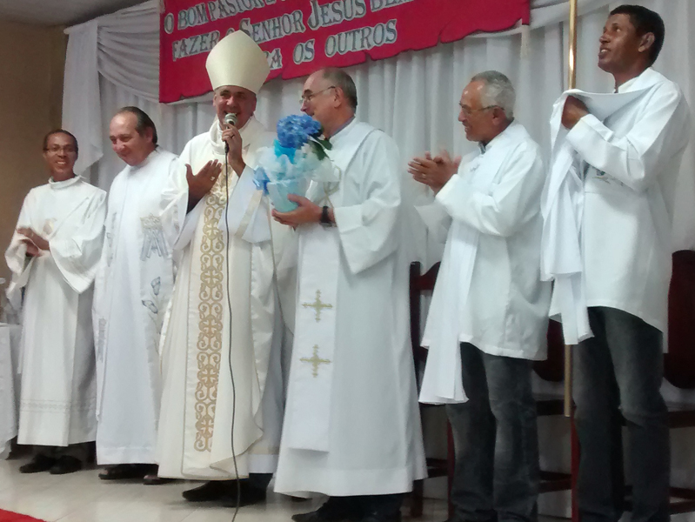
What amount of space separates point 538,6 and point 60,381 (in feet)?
10.3

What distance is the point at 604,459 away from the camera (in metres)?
2.73

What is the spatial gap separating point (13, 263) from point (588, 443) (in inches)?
132

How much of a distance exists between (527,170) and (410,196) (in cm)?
105

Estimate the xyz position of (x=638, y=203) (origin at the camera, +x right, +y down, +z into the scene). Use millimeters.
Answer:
(901, -179, 2658)

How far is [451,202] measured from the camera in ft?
9.93

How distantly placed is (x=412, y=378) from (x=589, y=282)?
939mm

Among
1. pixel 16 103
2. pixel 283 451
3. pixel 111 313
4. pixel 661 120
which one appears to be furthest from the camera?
pixel 16 103

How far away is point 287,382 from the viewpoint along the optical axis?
3809 millimetres

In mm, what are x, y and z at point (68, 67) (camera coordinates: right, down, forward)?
(-2009, -1393, 6184)

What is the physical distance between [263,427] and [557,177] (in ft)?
5.47

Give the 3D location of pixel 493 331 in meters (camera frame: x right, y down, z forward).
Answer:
(0.50, 0.24, 2.93)

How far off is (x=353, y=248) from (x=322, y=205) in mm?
256

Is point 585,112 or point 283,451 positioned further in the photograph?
point 283,451

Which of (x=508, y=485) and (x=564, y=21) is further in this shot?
(x=564, y=21)

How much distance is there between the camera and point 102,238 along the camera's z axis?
4.81m

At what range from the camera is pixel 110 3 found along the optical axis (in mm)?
5945

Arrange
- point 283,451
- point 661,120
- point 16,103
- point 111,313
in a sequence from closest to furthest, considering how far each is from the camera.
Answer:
1. point 661,120
2. point 283,451
3. point 111,313
4. point 16,103

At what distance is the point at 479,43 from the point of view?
407cm

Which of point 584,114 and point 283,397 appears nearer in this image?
point 584,114

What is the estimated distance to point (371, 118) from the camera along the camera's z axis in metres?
4.47

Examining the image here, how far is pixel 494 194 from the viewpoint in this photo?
9.77 feet

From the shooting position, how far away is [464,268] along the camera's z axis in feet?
10.0
